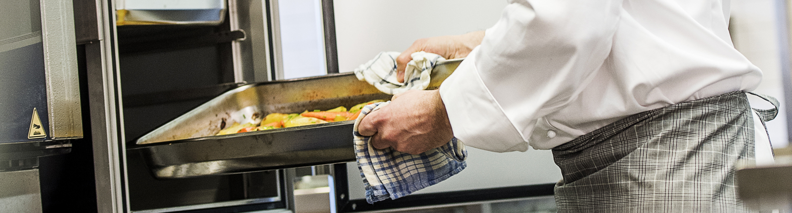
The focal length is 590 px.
How long does the carrot slice near column 325, row 115 measure from end to end, in cm?
8.1cm
What's the range from the camera to the blue and white checkered dish towel near column 403, row 164, in cm?
70.8cm
Depth estimate for the metal baking tray near column 263, row 146, please. Give it in cm.
76.1cm
Tell me the distance between the carrot slice near column 325, row 115 and the metal baking tray near column 263, row 146. Give it in cm.
19.4cm
